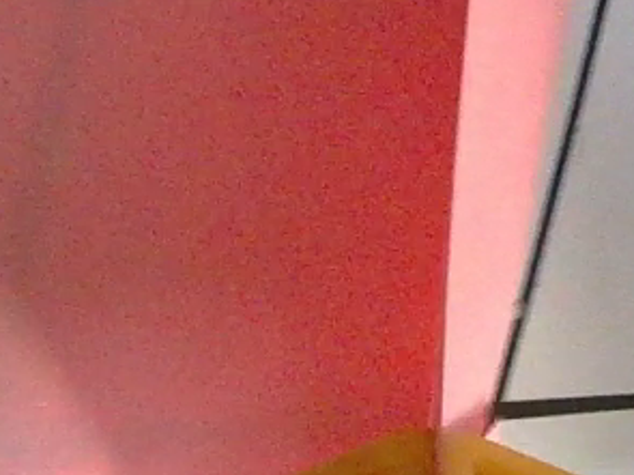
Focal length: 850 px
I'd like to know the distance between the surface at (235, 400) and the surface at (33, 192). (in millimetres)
I get 44 mm.
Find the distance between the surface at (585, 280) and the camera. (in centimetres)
17.8 cm, roughly.
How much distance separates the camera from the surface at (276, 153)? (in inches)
About 4.8 in.
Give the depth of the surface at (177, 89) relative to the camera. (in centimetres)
I'd say 10.9 cm.
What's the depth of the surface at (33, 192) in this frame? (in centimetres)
About 10.2 cm from the camera.
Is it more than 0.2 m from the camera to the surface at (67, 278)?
no
